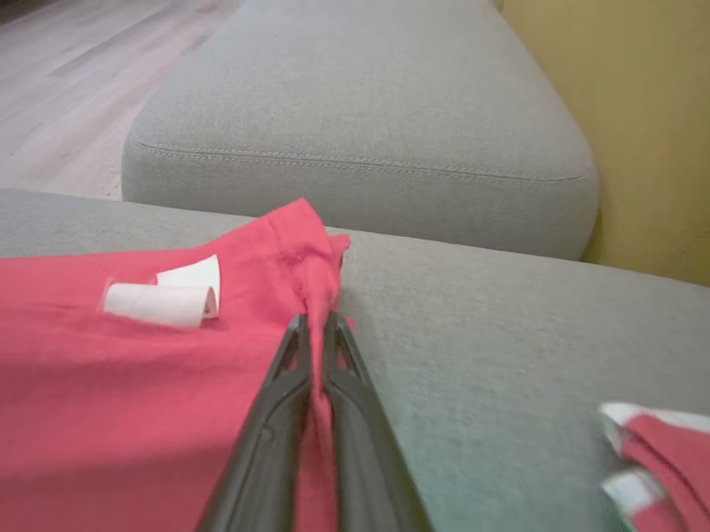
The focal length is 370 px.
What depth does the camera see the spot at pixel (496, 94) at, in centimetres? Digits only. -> 45.5
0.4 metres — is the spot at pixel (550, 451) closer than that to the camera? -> yes
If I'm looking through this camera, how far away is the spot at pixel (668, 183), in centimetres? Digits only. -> 36.6
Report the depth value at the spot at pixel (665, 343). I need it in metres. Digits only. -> 0.210
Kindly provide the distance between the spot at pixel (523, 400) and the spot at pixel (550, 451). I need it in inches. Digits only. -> 0.9
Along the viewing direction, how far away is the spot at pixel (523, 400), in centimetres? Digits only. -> 16.6
